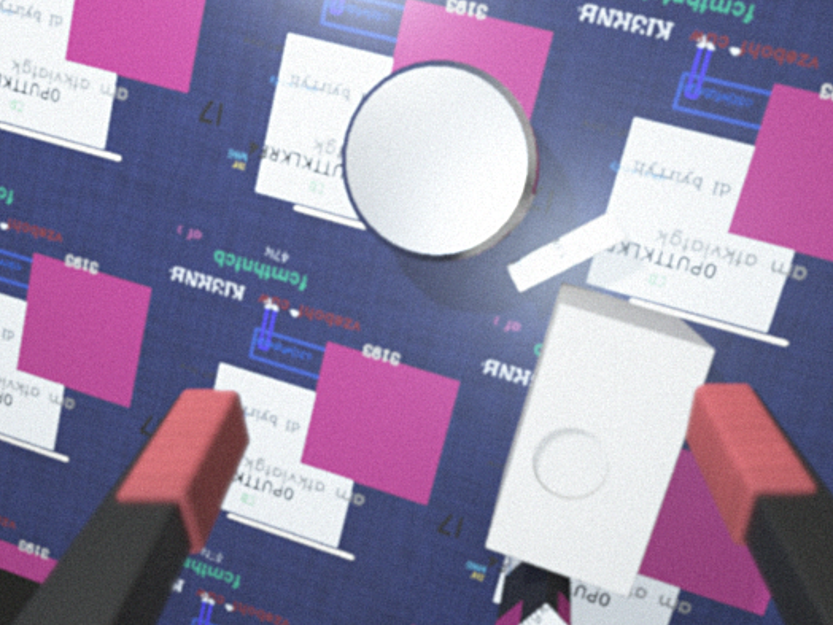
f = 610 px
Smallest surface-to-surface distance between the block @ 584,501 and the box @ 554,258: 0.6 cm
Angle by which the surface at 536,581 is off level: 90 deg
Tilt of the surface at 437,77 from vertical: 90 deg
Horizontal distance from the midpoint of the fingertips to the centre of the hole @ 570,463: 5.9 cm
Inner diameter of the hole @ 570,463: 2.8 cm
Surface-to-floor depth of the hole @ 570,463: 0.3 cm
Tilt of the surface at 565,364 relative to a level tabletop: 0 deg
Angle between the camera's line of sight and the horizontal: 73 deg
